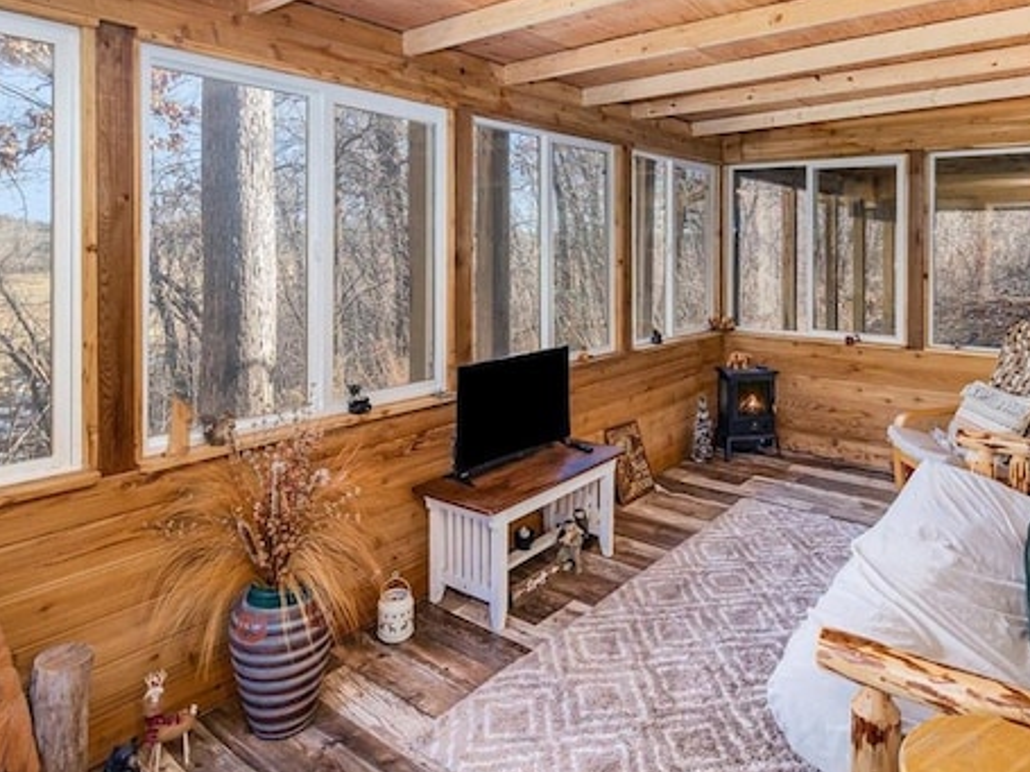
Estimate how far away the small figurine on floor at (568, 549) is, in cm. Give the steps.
Edge pixels: (572, 520), (567, 571)
Physical size: about 25.7 cm
Size in the image = sqrt((572 - 567)^2 + (571 - 520)^2) = 51 px
Focal length: about 690 px
Distance = focal length * physical size / size in the image = 690 * 25.7 / 51 = 347.7 cm
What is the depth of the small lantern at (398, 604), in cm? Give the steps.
Edge pixels: (396, 571), (396, 645)
Physical size: about 29.9 cm
Size in the image = 645 - 571 = 74 px
Distance = focal length * physical size / size in the image = 690 * 29.9 / 74 = 278.8 cm
